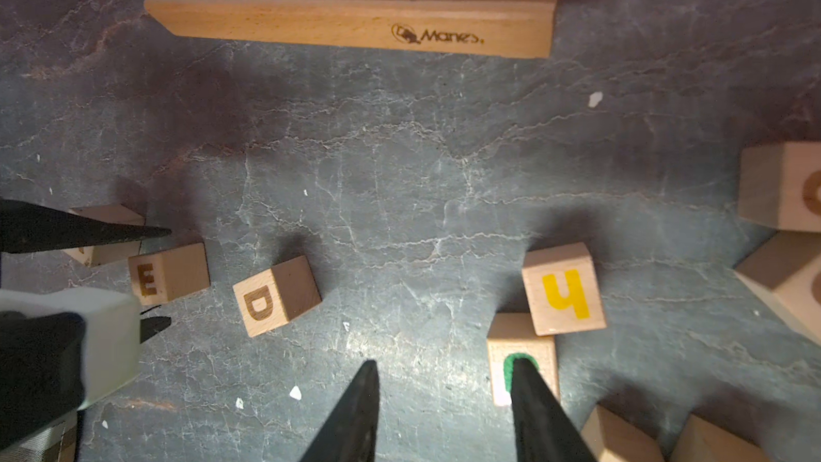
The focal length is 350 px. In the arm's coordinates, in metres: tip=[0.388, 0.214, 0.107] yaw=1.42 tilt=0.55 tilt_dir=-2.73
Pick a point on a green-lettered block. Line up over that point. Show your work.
Green-lettered block: at (516, 335)
Spot straight below the gripper: (499, 288)
Offset right in the image ≈ 0.012 m
Offset up in the image ≈ -0.012 m
Image right, in the arm's axes = (cos(yaw), sin(yaw)) = (cos(1.42), sin(1.42)) = (0.150, 0.989)
Image up, in the arm's axes = (-sin(yaw), cos(yaw)) = (-0.989, 0.150)
Move = offset right × image right + offset up × image up = 0.012 × (0.150, 0.989) + (-0.012) × (-0.989, 0.150) = (0.014, 0.010) m
Target = tip + move = (0.388, 0.214) + (0.014, 0.010) = (0.402, 0.224) m
Length of the move = √(0.014² + 0.010²) = 0.017 m
Already lined up (within 0.02 m)? 0.017 < 0.02, so yes
